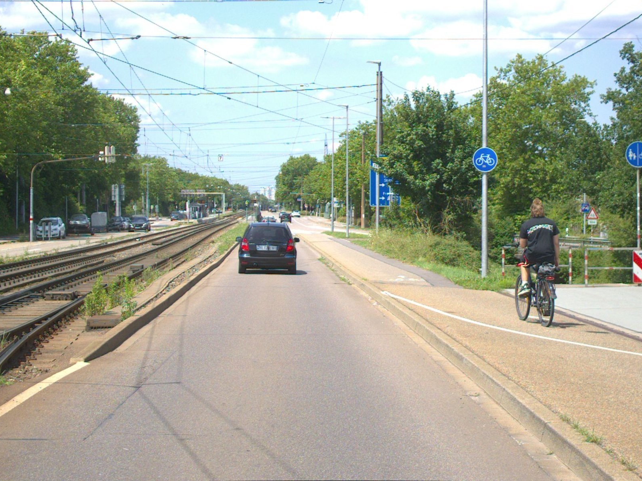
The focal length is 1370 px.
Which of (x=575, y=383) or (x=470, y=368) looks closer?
(x=575, y=383)

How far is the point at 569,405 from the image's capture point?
34.4 ft

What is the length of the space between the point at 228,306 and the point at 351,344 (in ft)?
24.9

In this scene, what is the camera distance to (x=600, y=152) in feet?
147

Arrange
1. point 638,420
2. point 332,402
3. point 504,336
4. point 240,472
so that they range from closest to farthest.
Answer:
point 240,472 → point 638,420 → point 332,402 → point 504,336

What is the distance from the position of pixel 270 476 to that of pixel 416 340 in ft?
32.8

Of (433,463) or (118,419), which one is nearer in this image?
(433,463)

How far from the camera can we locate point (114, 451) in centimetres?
888

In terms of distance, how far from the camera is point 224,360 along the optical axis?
1535cm

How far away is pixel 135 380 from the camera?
13018 millimetres

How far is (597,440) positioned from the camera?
28.3ft

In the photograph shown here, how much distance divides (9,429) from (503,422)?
3660mm

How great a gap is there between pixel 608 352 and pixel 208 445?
753 cm

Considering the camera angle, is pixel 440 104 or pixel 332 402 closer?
pixel 332 402

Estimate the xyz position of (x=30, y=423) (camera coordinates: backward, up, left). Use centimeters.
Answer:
(-998, -132, 210)

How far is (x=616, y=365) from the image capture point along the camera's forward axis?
14028 mm

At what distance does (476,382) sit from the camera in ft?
43.5

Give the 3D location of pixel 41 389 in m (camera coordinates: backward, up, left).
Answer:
(-11.72, -1.26, 2.38)

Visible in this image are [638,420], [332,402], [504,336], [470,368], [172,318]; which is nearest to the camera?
[638,420]

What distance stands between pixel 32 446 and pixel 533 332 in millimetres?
10288

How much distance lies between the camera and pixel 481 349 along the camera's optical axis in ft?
49.3

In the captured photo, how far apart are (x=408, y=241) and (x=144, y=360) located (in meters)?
36.5

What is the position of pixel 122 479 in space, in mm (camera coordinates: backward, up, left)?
(-7926, -1372, 1141)
